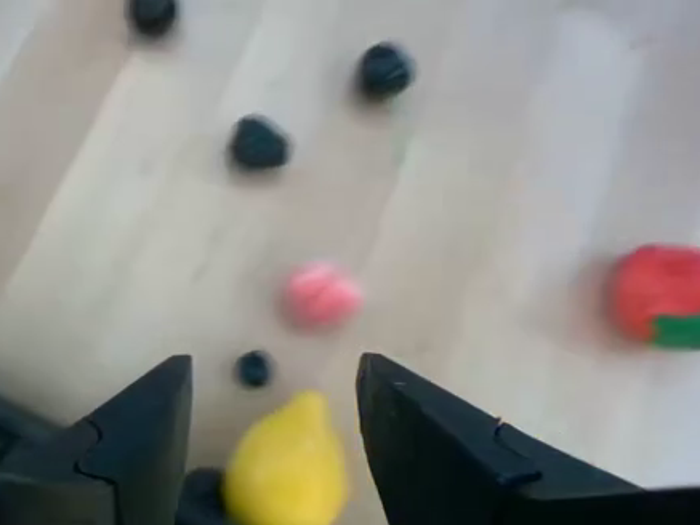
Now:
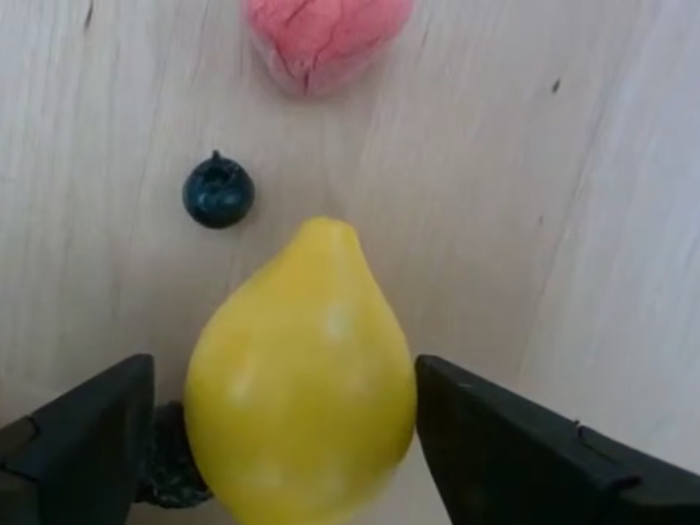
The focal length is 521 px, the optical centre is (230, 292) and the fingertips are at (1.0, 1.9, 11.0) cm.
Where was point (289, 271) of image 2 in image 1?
[293, 414]
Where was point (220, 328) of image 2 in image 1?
[253, 438]
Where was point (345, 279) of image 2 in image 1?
[319, 423]
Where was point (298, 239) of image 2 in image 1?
[298, 400]
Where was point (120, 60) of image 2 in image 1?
[215, 294]
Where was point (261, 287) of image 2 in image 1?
[273, 424]
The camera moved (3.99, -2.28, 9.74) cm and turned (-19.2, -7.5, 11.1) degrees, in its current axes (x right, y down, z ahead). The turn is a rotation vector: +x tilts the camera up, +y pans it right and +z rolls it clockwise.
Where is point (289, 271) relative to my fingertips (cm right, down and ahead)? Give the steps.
In image 1: (293, 414)
Lens distortion: small
With the camera's turn undone = (293, 414) rotated by (19.2, 7.5, -11.1) degrees = (368, 217)
Disparity in x = 368 − 289 = 79 px
Pixels from centre = 368 − 230 = 138 px
Depth = (focal length × move right − pixels from centre × move ahead) ÷ disparity = (521 × 3.99 − 138 × 9.74) ÷ 79 = (2078.79 − 1344.12) ÷ 79 = 734.67 ÷ 79 = 9.3 cm
Right of the camera = (x − centre x) × depth ÷ focal length = (289 − 230) × 9.3 ÷ 521 = 1.1 cm
Down from the camera = (y − centre y) × depth ÷ focal length = (271 − 292) × 9.3 ÷ 521 = -0.4 cm
From the fingertips = (right, down, depth) − fingertips = (1.1, -0.4, 9.3) − (1.0, 1.9, 11.0) = (0.1, -2.3, -1.7) cm
Between the fingers? no
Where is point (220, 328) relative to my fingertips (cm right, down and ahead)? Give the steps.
In image 1: (253, 438)
Lens distortion: small
With the camera's turn undone = (253, 438) rotated by (19.2, 7.5, -11.1) degrees = (331, 248)
Disparity in x = 331 − 220 = 111 px
Pixels from centre = 331 − 230 = 101 px
Depth = (focal length × move right − pixels from centre × move ahead) ÷ disparity = (521 × 3.99 − 101 × 9.74) ÷ 111 = (2078.79 − 983.74) ÷ 111 = 1095.05 ÷ 111 = 9.9 cm
Right of the camera = (x − centre x) × depth ÷ focal length = (220 − 230) × 9.9 ÷ 521 = -0.2 cm
Down from the camera = (y − centre y) × depth ÷ focal length = (328 − 292) × 9.9 ÷ 521 = 0.7 cm
From the fingertips = (right, down, depth) − fingertips = (-0.2, 0.7, 9.9) − (1.0, 1.9, 11.0) = (-1.2, -1.2, -1.1) cm
Between the fingers? maybe
